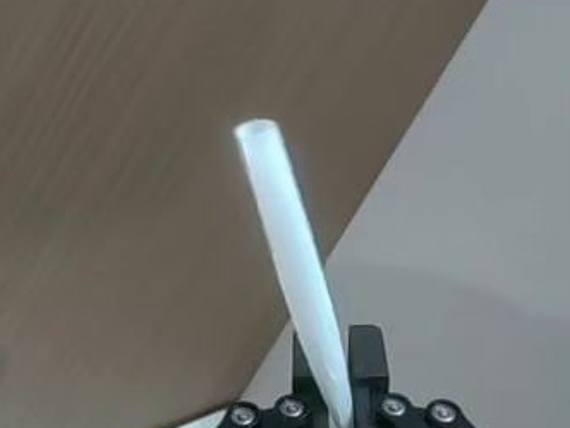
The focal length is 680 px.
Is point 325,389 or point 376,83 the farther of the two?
point 376,83

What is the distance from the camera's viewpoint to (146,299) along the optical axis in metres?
0.458

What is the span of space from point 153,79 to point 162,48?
1.6 centimetres

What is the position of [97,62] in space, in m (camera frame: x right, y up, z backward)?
(-0.082, 0.066, -0.298)

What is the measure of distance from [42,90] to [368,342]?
181 mm

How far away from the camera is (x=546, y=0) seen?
660mm

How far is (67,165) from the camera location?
1.050ft

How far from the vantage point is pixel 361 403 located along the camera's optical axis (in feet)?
0.544

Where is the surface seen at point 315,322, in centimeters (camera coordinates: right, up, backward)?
(0.7, -2.6, -16.4)

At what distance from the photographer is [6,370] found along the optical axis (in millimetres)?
371

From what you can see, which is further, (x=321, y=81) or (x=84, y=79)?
(x=321, y=81)

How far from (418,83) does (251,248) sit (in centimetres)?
24.9

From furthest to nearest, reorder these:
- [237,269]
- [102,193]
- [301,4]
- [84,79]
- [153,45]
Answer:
[237,269], [301,4], [102,193], [153,45], [84,79]

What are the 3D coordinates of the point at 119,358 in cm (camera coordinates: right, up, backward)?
(-11.4, -9.9, -47.4)

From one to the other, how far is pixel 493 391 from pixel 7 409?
45.1 centimetres

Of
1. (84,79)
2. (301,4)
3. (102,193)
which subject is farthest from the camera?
(301,4)

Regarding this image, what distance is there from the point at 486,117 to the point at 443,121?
4.4 centimetres

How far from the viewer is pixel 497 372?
658 millimetres

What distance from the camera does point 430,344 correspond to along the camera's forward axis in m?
0.687

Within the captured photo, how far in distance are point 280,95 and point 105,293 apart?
168 millimetres

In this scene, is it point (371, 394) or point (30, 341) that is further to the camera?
point (30, 341)

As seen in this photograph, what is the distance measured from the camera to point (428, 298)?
69.1 centimetres

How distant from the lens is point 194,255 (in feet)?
1.568
